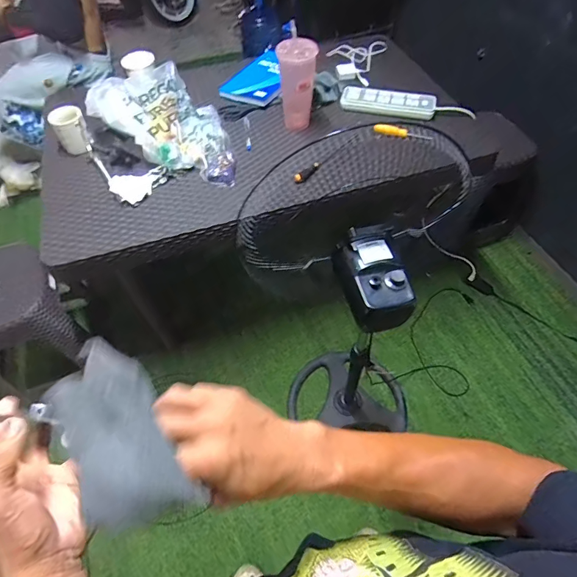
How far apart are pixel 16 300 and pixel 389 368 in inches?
48.72

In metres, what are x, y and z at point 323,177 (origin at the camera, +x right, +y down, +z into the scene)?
(0.092, -0.293, 1.042)

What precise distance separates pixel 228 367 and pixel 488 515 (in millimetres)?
1206

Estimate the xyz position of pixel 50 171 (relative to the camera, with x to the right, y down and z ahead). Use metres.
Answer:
(-0.615, -0.303, 1.020)

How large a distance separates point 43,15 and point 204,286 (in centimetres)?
122.8

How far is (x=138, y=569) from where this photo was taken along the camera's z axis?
1121 mm

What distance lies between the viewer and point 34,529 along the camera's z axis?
0.278 meters

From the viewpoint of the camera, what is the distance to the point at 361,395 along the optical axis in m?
1.329

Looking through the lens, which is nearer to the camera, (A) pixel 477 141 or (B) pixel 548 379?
(A) pixel 477 141

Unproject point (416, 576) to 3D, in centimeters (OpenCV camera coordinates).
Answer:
(8.5, 19.2, 26.4)

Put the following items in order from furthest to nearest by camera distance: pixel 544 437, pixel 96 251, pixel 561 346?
pixel 561 346 > pixel 544 437 > pixel 96 251

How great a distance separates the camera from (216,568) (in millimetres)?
1135

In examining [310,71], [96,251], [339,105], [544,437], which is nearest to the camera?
[96,251]

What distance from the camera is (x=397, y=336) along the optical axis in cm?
150.1

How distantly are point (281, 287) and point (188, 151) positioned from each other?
66.4cm

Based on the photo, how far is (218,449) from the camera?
27.8 centimetres

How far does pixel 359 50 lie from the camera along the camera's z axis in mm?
1312

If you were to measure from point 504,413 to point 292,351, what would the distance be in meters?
0.761

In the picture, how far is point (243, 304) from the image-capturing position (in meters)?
1.519

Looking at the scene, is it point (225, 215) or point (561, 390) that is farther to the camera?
point (561, 390)

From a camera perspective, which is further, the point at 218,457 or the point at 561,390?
the point at 561,390

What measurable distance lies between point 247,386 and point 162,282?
493 millimetres

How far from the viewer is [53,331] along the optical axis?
3.846 feet
